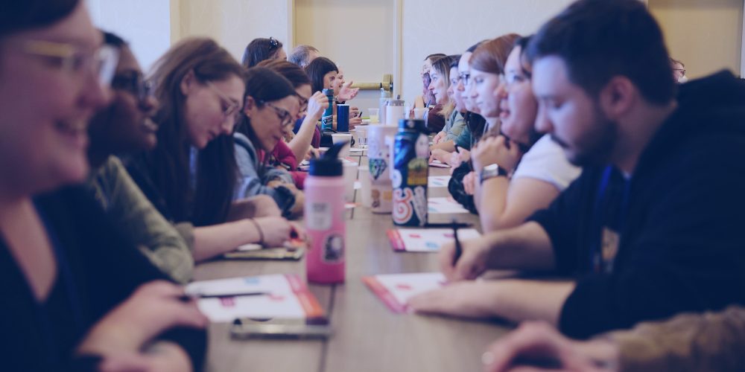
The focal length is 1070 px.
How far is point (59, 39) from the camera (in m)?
1.347
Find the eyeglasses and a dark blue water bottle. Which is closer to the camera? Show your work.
Eyeglasses: pixel (76, 58), depth: about 135.7 cm
Dark blue water bottle: pixel (410, 173), depth: about 242.6 cm
Compare the depths: 135.7 < 242.6
Closer: eyeglasses
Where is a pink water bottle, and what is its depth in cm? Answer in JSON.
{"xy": [325, 218], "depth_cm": 185.8}
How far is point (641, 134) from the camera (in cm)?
176.2
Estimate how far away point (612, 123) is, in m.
1.756
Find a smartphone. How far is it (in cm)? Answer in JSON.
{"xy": [280, 329], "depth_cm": 165.1}
